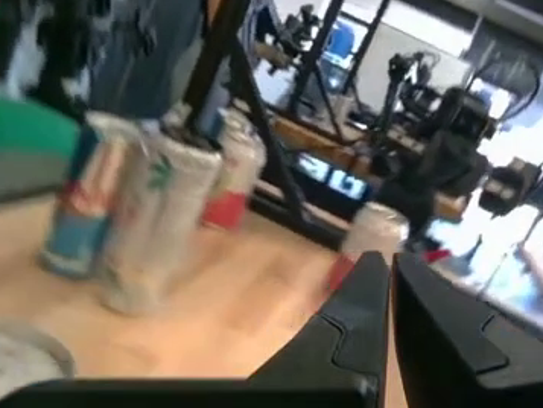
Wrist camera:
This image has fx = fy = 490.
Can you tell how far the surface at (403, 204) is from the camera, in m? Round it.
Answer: Looking through the camera, the surface at (403, 204) is about 0.72 meters away.
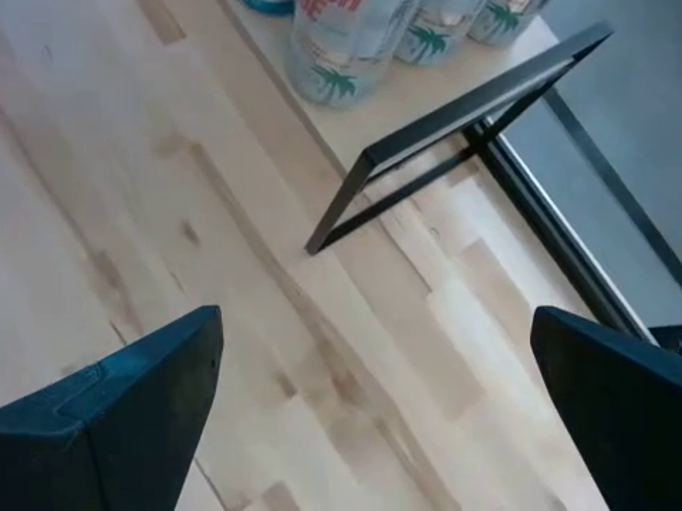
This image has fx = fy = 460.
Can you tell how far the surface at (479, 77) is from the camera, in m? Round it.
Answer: Looking through the camera, the surface at (479, 77) is about 0.30 meters away.
